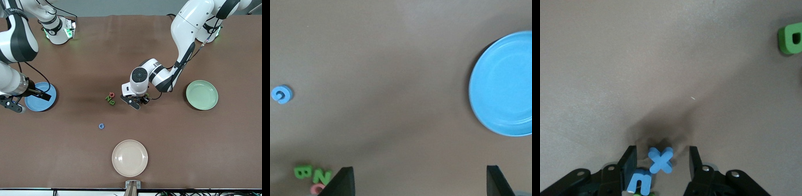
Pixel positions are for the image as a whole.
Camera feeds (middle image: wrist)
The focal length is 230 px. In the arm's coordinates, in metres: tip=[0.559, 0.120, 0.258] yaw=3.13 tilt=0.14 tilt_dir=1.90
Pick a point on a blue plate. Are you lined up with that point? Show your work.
Blue plate: pixel (521, 83)
Going straight down, the gripper lands at: (421, 86)
Offset right in the picture ≈ 0.192 m
Offset up in the picture ≈ 0.001 m
Picture right, in the arm's axes = (cos(yaw), sin(yaw)) = (cos(3.13), sin(3.13)) = (-1.000, 0.012)
Picture up, in the arm's axes = (-sin(yaw), cos(yaw)) = (-0.012, -1.000)
Move = offset right × picture right + offset up × picture up = 0.192 × (-1.000, 0.012) + 0.001 × (-0.012, -1.000) = (-0.192, 0.001) m
New position = tip + move = (0.559, 0.120) + (-0.192, 0.001) = (0.367, 0.121) m
Length of the move = √((-0.192)² + 0.001²) = 0.192 m
Lined up (within 0.02 m)? 0.192 ≥ 0.02, so no
